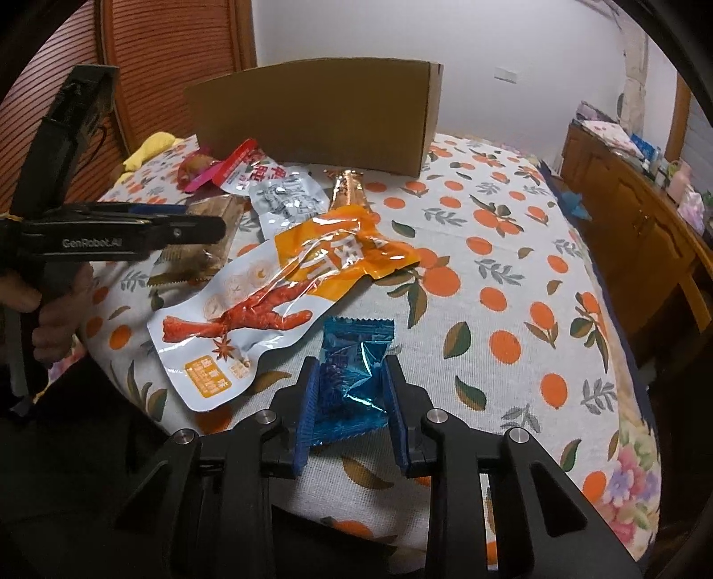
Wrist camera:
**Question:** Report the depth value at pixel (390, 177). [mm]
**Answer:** Approximately 260mm

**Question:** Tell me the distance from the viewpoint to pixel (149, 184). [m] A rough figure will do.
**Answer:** Approximately 0.31m

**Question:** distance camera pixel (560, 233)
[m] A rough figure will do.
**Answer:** Approximately 0.20m

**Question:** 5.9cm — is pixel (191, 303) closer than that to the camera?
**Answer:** No

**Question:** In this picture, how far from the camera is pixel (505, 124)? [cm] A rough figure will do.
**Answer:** Approximately 154cm

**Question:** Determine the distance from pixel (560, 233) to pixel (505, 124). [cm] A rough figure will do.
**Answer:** Approximately 207cm

